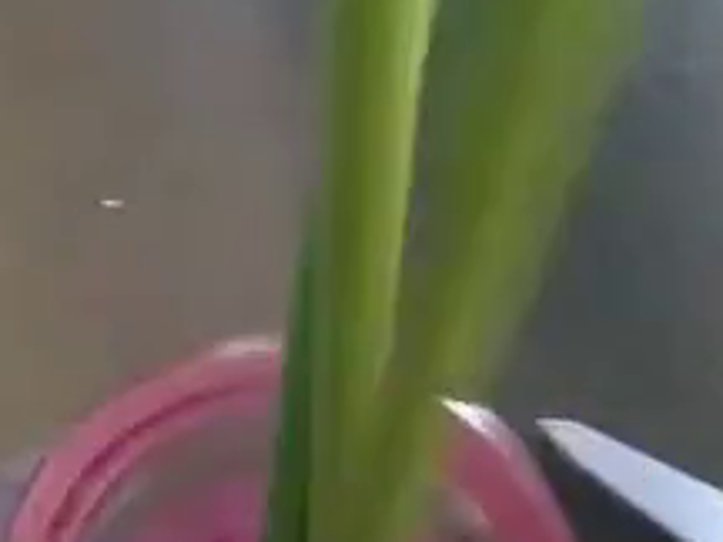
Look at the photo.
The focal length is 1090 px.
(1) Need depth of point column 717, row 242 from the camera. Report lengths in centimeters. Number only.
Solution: 20.3
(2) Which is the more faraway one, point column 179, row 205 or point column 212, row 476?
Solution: point column 179, row 205
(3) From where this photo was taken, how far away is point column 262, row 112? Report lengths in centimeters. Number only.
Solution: 20.9
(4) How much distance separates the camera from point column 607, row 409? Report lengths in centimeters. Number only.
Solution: 18.9
